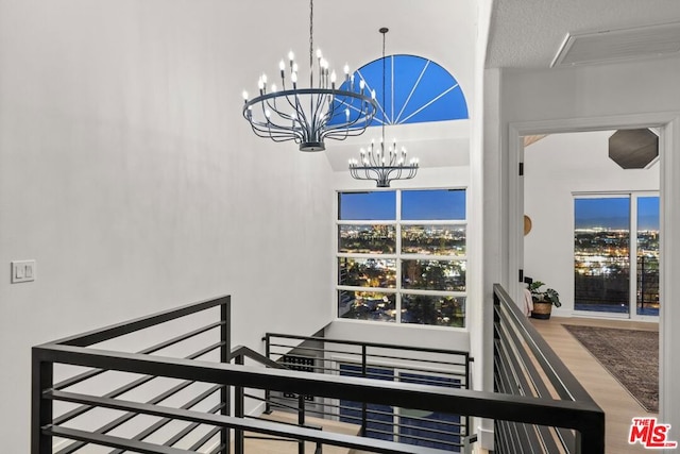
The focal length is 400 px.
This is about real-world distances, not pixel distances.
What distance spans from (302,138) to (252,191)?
6.60 feet

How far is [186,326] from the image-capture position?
345 centimetres

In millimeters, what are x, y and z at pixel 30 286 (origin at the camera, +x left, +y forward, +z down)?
(1693, 2205, 325)

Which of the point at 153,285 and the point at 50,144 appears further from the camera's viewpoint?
the point at 153,285

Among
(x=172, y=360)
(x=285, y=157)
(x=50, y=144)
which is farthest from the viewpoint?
(x=285, y=157)

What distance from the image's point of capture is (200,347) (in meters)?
3.60

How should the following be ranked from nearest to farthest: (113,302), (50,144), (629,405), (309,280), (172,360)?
1. (172,360)
2. (50,144)
3. (113,302)
4. (629,405)
5. (309,280)

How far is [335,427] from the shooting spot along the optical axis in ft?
14.4

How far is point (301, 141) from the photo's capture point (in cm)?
265

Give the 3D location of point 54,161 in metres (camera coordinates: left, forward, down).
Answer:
(1.63, 2.31, -0.38)

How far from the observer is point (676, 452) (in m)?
2.65

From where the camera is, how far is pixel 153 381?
3.11 m

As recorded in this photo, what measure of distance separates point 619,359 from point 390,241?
3.72 metres

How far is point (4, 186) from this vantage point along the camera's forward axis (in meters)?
2.06

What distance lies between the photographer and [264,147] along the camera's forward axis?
4.71m

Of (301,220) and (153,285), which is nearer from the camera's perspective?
(153,285)

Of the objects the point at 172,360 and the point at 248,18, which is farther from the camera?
the point at 248,18

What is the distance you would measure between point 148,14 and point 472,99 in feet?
12.9

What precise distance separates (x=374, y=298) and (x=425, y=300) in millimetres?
920

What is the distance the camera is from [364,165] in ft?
16.1

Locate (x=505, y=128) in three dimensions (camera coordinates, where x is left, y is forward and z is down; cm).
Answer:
(-123, 301, -74)

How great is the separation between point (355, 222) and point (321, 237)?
0.88m

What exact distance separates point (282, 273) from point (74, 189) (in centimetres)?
306
